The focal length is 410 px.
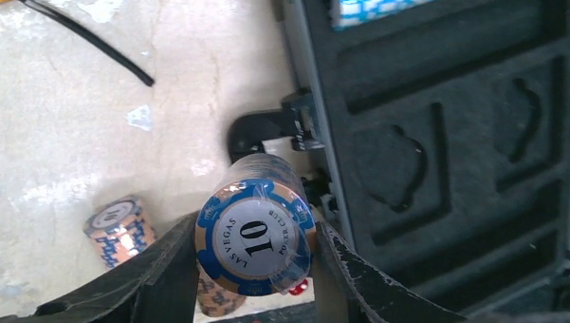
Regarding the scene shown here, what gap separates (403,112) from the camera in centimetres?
26.5

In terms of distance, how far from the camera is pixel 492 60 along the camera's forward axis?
0.926ft

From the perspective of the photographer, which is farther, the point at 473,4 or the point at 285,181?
the point at 473,4

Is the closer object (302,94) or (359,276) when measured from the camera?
(359,276)

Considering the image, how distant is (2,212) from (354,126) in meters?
0.234

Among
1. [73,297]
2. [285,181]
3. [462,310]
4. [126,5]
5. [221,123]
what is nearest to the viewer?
[73,297]

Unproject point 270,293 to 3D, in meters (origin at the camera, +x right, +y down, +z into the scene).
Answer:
(-0.005, 0.043, 0.133)

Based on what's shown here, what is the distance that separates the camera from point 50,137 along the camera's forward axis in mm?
254

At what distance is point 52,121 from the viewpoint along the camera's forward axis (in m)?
0.251

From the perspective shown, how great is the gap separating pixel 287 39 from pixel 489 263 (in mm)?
282

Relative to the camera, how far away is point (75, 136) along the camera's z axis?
10.17 inches

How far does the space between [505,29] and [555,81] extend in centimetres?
5.9

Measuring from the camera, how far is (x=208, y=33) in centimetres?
26.2

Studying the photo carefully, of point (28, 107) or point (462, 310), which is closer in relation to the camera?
point (28, 107)

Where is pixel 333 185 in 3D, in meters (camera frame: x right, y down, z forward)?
(0.031, 0.016, 0.269)

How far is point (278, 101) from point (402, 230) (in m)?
0.133

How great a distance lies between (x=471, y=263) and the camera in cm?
33.6

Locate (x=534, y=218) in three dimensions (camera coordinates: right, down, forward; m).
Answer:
(0.218, 0.049, 0.358)

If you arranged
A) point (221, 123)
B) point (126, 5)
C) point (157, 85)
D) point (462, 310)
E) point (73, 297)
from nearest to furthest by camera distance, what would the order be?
point (73, 297), point (126, 5), point (157, 85), point (221, 123), point (462, 310)

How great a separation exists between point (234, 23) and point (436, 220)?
0.667 feet

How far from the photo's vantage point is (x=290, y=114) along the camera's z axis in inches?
9.91

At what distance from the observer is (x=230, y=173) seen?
0.514ft

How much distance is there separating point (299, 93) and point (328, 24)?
44 mm
